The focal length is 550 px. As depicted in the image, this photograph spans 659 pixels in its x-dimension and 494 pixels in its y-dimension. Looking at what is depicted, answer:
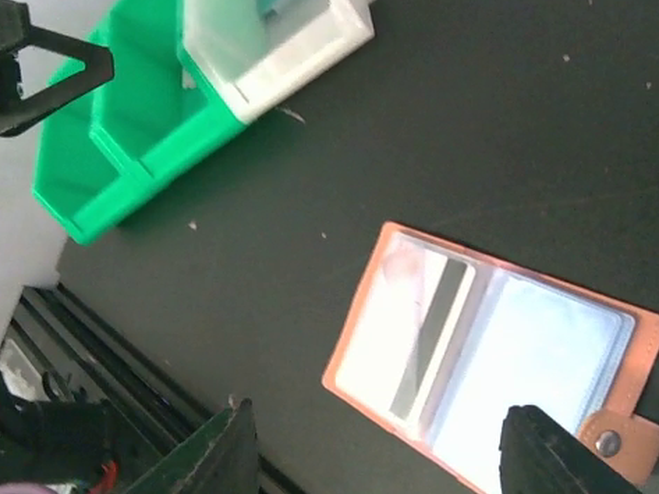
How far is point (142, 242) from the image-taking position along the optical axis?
521mm

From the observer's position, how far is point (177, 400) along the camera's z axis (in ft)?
1.39

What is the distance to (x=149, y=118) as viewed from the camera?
0.49 metres

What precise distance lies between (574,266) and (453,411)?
0.09 metres

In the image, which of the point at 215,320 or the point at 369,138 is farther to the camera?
the point at 215,320

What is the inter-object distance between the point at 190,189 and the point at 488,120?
0.938ft

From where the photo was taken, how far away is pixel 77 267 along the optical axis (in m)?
0.61

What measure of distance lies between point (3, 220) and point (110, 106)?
0.29 meters

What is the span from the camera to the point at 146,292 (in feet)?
1.62

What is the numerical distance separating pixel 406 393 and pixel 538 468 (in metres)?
0.21

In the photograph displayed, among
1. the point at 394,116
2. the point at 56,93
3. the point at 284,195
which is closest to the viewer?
the point at 56,93

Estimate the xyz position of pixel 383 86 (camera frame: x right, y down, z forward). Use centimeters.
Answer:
(3.6, -10.6, 35.7)

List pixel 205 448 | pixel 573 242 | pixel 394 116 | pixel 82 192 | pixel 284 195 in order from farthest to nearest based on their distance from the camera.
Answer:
pixel 82 192
pixel 284 195
pixel 394 116
pixel 573 242
pixel 205 448

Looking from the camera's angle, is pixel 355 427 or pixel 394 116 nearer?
pixel 355 427

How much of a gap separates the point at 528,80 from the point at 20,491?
42.3 centimetres

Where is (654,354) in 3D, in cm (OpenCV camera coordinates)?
(13.1, 4.3, 21.0)

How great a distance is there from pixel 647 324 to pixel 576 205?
0.212ft

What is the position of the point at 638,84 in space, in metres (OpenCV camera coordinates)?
(0.144, -0.076, 0.244)

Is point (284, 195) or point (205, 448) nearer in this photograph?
point (205, 448)

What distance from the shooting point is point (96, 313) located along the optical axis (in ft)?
1.80

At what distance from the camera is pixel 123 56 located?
496mm

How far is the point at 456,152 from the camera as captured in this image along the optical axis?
30.5 centimetres

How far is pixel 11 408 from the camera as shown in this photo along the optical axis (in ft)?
1.24
